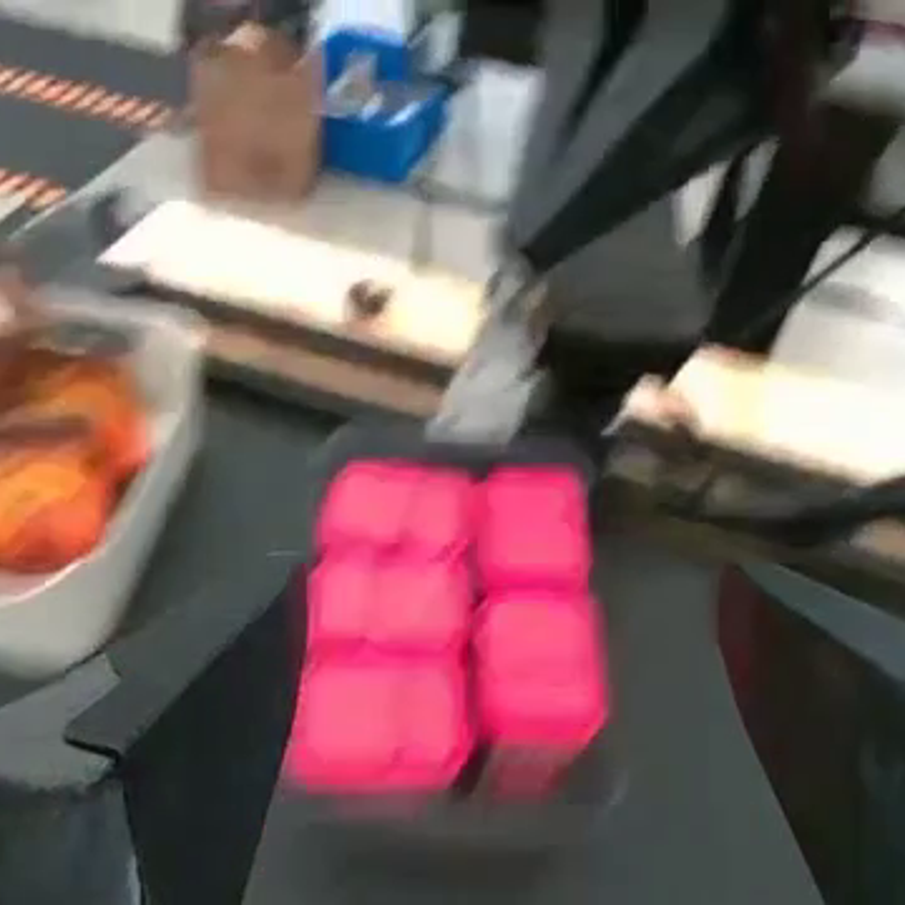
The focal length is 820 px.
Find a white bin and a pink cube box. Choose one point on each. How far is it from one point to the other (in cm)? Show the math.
White bin: at (16, 624), depth: about 35.3 cm
Pink cube box: at (380, 742), depth: about 30.7 cm
Gap across the image: about 16.6 cm
Depth gap = 35.3 - 30.7 = 4.6 cm
Distance = sqrt(gap across the image^2 + depth gap^2) = sqrt(16.6^2 + 4.6^2) = 17.2 cm
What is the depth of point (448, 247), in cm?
220.9
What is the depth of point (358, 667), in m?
0.33
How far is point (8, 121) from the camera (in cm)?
251.9
